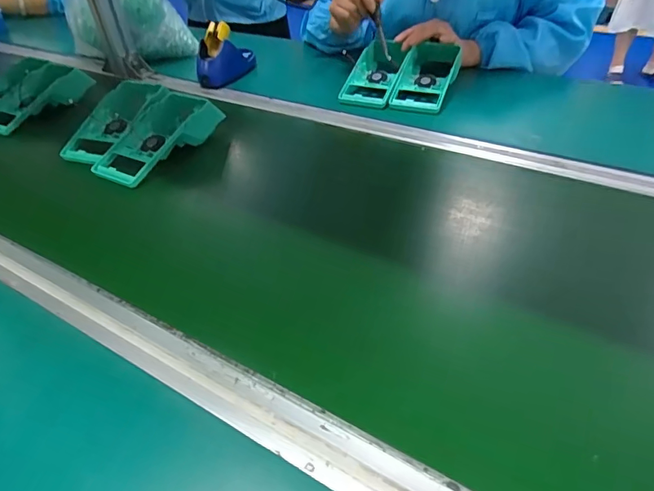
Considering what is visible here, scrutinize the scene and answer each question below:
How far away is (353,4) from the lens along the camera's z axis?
0.750 meters

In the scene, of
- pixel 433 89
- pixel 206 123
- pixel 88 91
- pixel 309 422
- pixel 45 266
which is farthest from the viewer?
pixel 88 91

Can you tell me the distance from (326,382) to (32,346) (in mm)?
519

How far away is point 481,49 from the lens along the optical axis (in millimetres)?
808

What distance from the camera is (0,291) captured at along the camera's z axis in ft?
1.385

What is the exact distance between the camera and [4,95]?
753 mm

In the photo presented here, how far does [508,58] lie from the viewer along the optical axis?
0.808m

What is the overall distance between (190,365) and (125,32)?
75.0 cm

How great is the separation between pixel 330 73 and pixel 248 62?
201 millimetres

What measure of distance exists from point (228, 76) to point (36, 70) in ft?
1.085

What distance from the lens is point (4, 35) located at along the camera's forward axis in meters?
1.181

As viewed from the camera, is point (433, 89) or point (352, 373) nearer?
point (433, 89)

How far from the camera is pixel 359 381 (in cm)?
83.6

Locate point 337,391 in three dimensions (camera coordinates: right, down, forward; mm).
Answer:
(19, 266, 814)

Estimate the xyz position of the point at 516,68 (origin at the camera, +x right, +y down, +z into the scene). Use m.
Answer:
(0.348, -0.325, 0.819)

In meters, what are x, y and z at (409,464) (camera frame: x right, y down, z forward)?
(0.053, 0.142, 0.290)

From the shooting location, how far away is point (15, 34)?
122.0 cm

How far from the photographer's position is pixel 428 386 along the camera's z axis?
0.879m

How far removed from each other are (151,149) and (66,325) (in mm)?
283

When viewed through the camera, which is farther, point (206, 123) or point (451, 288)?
point (451, 288)

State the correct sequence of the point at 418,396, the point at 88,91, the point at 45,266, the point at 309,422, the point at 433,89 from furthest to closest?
1. the point at 418,396
2. the point at 88,91
3. the point at 433,89
4. the point at 45,266
5. the point at 309,422

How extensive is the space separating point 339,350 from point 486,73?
59.0cm

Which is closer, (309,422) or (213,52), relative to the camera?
(309,422)
